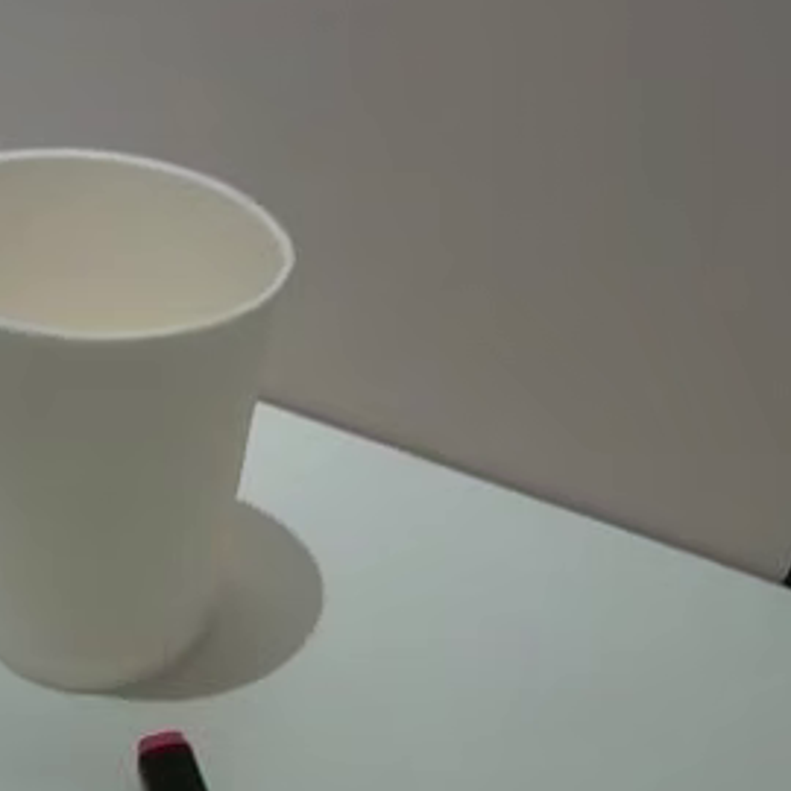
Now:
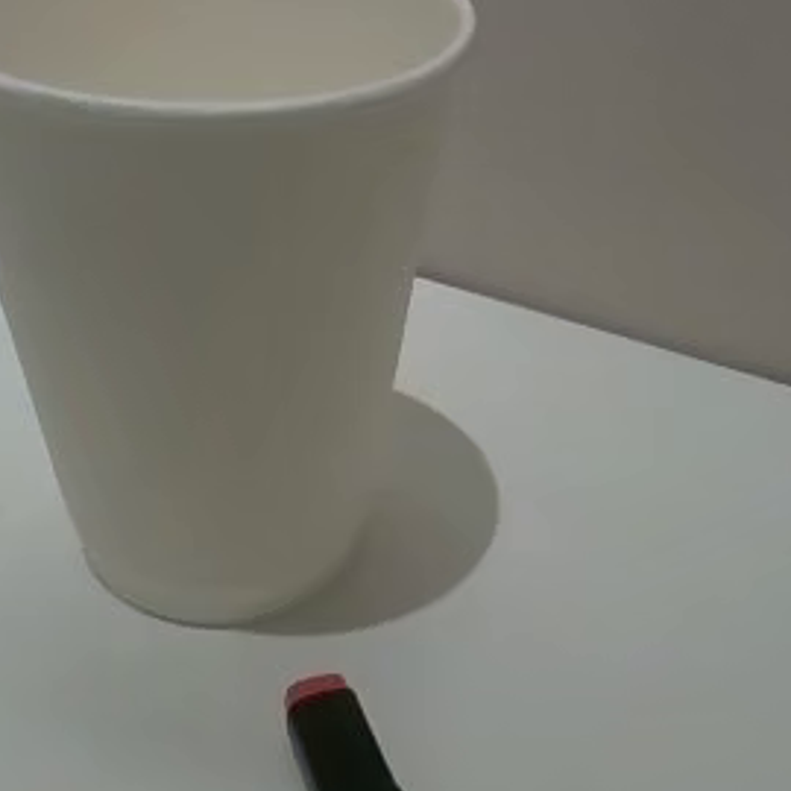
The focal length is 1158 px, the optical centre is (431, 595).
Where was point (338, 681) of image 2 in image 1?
[178, 736]
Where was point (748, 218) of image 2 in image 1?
[532, 378]
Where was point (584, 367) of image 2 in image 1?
[402, 487]
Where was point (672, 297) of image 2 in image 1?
[476, 433]
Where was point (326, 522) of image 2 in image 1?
[178, 614]
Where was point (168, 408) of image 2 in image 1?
[56, 531]
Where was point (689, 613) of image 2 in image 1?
[463, 691]
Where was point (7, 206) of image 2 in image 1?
out of view
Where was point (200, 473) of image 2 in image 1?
[79, 577]
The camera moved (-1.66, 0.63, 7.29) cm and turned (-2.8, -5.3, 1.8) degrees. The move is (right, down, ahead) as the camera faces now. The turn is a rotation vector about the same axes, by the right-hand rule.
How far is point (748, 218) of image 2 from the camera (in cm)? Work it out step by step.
Match in image 1: (532, 378)
Lens distortion: small
Without the rotation = (532, 378) rotated by (2.8, 5.3, -1.8) degrees = (635, 311)
Parallax in x = 635 - 748 = -113 px
Pixels from centre = 635 - 431 = 204 px
Depth = (focal length * move right - pixels from centre * move ahead) / parallax = (1158 * (-1.66) - 204 * 7.29) / (-113) = (-1922.28 - 1487.16) / (-113) = -3409.44 / (-113) = 30.2 cm
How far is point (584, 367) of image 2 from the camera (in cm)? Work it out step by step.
Match in image 1: (402, 487)
Lens distortion: small
Without the rotation = (402, 487) rotated by (2.8, 5.3, -1.8) degrees = (505, 429)
Parallax in x = 505 - 584 = -79 px
Pixels from centre = 505 - 431 = 74 px
Depth = (focal length * move right - pixels from centre * move ahead) / parallax = (1158 * (-1.66) - 74 * 7.29) / (-79) = (-1922.28 - 539.46) / (-79) = -2461.74 / (-79) = 31.2 cm
